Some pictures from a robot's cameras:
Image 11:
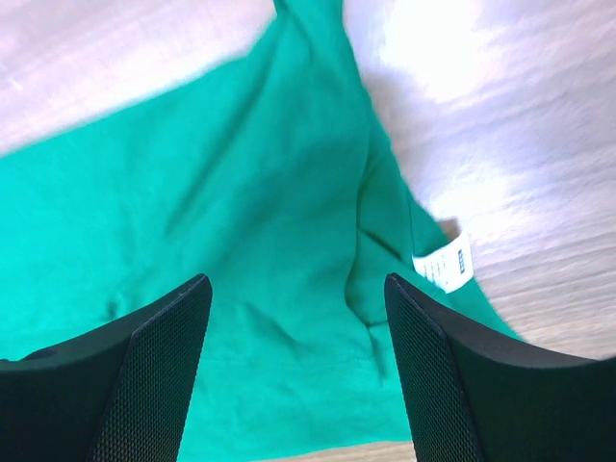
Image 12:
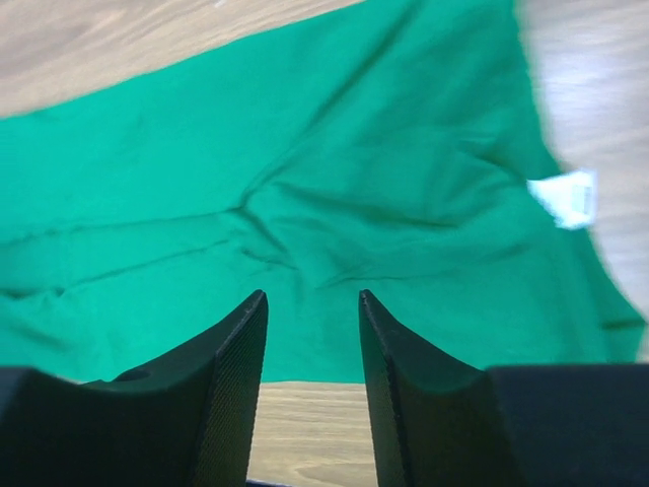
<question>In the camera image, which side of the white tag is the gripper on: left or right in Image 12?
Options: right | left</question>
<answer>left</answer>
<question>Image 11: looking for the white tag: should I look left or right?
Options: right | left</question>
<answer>right</answer>
